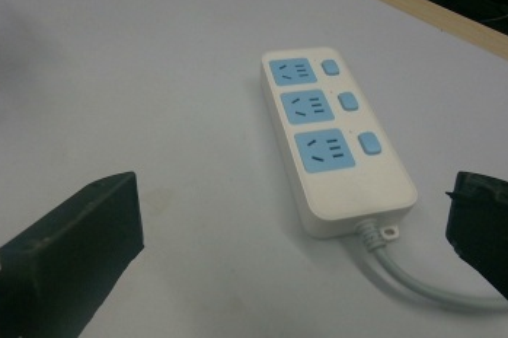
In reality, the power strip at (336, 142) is 73 mm wide.
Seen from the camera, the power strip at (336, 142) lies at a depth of 216 mm.
